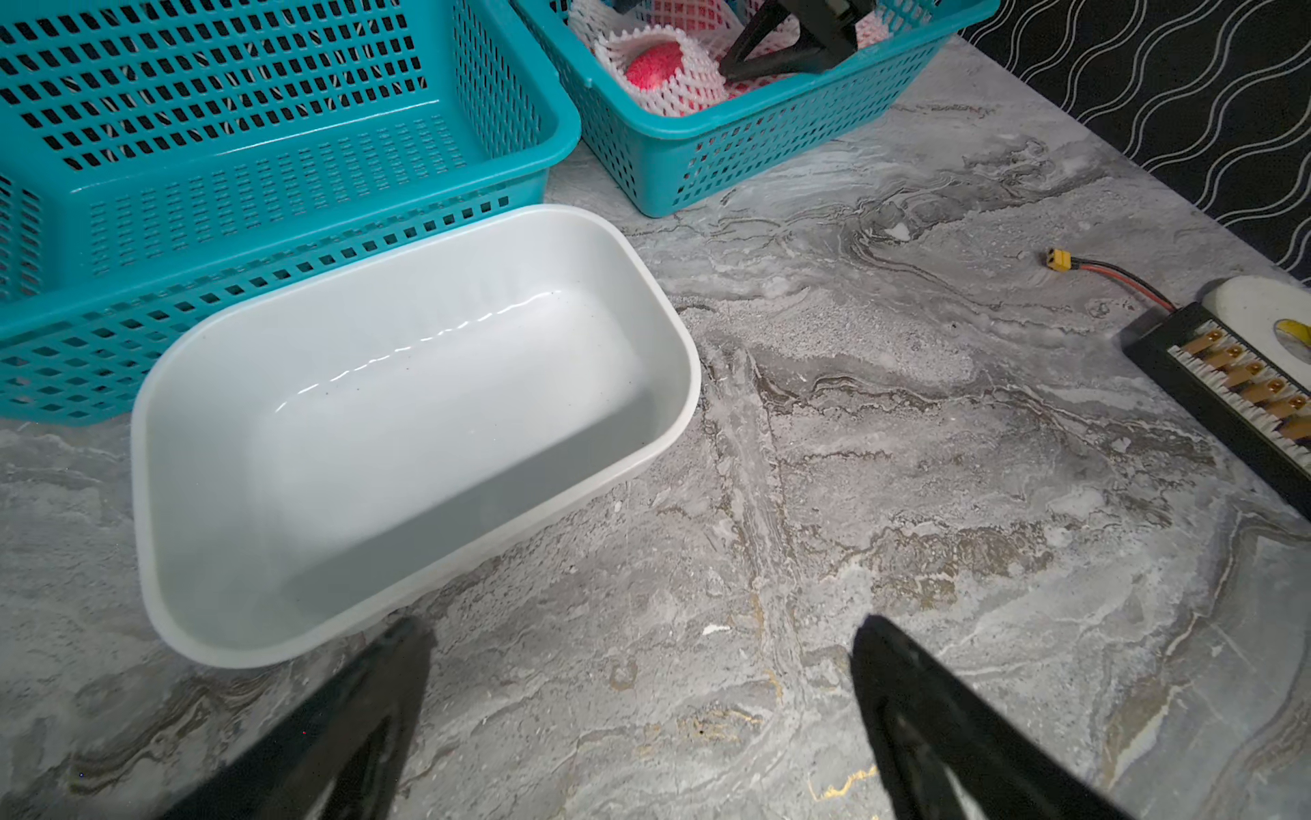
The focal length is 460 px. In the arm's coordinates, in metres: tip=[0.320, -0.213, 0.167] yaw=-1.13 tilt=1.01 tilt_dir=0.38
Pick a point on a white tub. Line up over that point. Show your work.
White tub: at (384, 417)
Going straight down, the gripper lands at: (619, 666)
Error right in the picture: about -0.143 m
Error up in the picture: about 0.122 m
Picture right, in the arm's axes = (cos(yaw), sin(yaw)) = (cos(-1.13), sin(-1.13)) = (0.427, -0.904)
Picture up, in the arm's axes = (-sin(yaw), cos(yaw)) = (0.904, 0.427)
Move = error right * picture right + error up * picture up = -0.143 * (0.427, -0.904) + 0.122 * (0.904, 0.427) = (0.049, 0.181) m
Target = tip + move = (0.320, -0.213) + (0.049, 0.181) = (0.369, -0.032) m
Length of the move = sqrt(0.049^2 + 0.181^2) = 0.188 m
Lined up already (within 0.02 m)? 0.188 >= 0.02, so no
